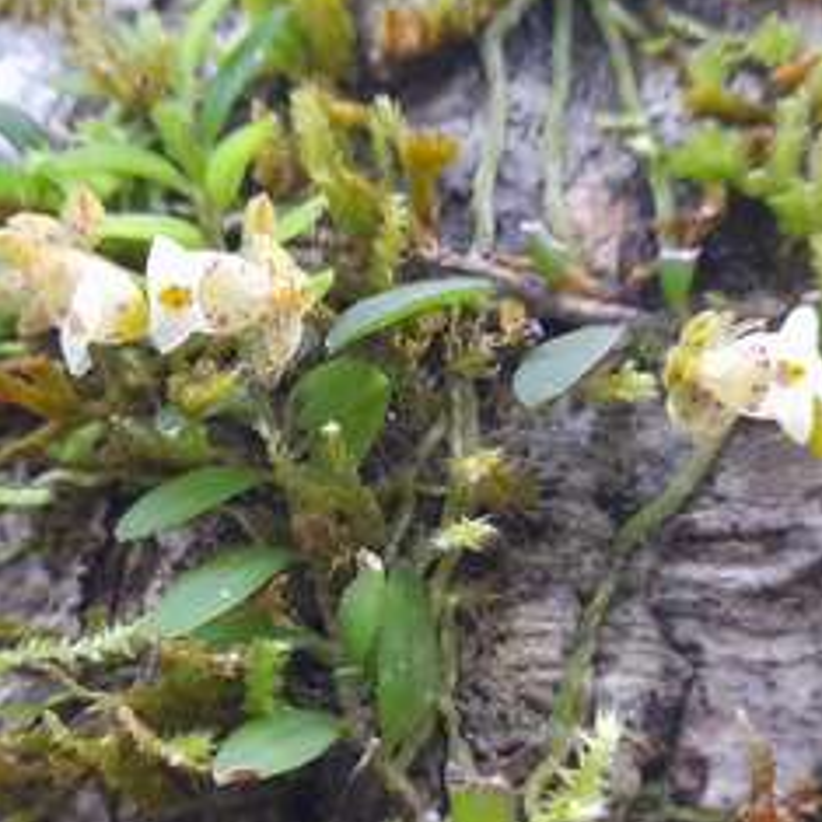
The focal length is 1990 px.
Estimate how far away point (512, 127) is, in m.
0.246
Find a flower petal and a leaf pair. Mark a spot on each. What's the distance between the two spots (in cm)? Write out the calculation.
Flower petal: pixel (176, 292), depth ≈ 21.4 cm
Leaf pair: pixel (393, 648), depth ≈ 21.0 cm
Gap across the image ≈ 4.5 cm
Depth gap = 21.4 − 21.0 = 0.4 cm
Straight-line distance = √(gap across the image² + depth gap²) = √(4.5² + 0.4²) = 4.5 cm
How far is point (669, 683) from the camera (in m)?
0.213
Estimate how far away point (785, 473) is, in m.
0.221
